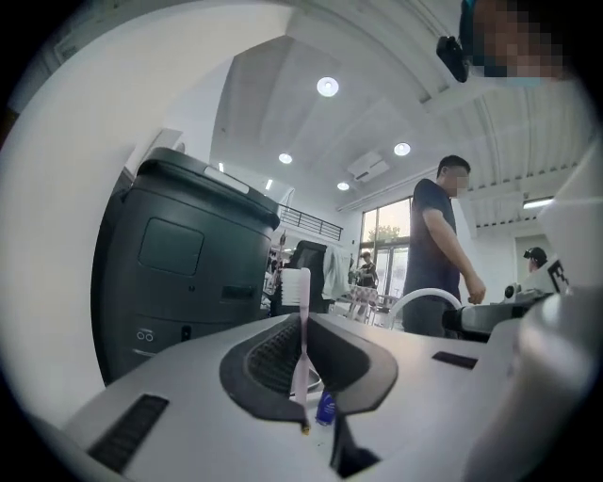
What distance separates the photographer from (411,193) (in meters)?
4.61

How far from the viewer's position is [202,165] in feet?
0.93

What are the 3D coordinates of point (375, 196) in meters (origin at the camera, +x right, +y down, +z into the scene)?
(3.147, -1.996, 5.440)

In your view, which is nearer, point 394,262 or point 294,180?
point 394,262

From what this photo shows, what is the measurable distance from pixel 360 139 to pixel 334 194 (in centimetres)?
301.3

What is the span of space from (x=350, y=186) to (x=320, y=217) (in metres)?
1.95

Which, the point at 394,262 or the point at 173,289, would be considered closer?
the point at 173,289

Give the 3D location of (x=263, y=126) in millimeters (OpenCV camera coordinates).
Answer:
(-1312, -4100, 4064)

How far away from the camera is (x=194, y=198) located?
32.6 cm

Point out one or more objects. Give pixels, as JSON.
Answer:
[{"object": "toothbrush", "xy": [304, 290]}]

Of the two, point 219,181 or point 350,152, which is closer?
point 219,181

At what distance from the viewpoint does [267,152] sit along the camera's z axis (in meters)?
5.07

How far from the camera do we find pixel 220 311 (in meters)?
0.37

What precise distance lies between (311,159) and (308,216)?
2384mm

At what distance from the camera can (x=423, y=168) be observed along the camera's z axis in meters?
3.81

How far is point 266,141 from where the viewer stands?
4616mm

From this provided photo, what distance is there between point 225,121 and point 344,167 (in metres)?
4.80

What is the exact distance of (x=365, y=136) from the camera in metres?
3.75
